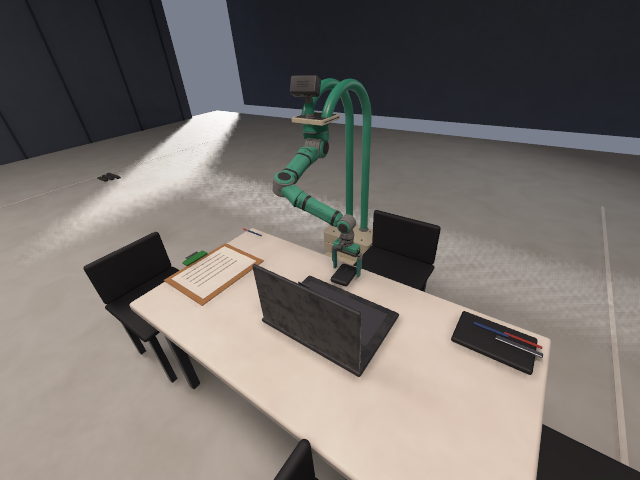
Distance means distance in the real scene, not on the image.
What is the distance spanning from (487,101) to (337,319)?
726.1 centimetres

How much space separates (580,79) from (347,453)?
744.4 cm

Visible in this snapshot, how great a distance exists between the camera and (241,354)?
4.043 feet

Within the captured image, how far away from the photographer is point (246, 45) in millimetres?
9417

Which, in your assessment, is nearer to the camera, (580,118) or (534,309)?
(534,309)

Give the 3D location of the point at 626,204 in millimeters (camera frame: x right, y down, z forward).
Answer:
(3529, -409, 3538)

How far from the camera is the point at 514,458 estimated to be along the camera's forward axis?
88.7 centimetres

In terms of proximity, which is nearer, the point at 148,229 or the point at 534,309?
the point at 534,309

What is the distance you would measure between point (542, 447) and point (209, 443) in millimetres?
1540

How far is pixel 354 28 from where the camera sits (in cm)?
737.4

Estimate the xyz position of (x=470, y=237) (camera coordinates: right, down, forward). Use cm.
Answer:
(154.0, -2.6, 314.4)

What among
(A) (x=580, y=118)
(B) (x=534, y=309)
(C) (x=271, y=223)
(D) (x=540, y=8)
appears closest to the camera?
(B) (x=534, y=309)

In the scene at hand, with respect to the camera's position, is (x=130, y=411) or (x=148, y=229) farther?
(x=148, y=229)

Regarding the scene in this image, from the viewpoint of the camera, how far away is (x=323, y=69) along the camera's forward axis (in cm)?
833.2

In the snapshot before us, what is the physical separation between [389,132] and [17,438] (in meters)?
6.813

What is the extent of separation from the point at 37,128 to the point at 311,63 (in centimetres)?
652.7

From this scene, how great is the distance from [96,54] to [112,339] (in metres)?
7.529

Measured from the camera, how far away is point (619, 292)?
7.884ft

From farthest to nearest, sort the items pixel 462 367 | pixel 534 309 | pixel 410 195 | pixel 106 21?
pixel 106 21 > pixel 410 195 > pixel 534 309 > pixel 462 367

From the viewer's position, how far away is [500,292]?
2470 millimetres

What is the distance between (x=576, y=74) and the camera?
555.3 cm

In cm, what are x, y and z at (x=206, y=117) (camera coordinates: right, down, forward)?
(-336.1, -362.7, 909.8)

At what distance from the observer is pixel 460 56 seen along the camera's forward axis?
252.93 inches
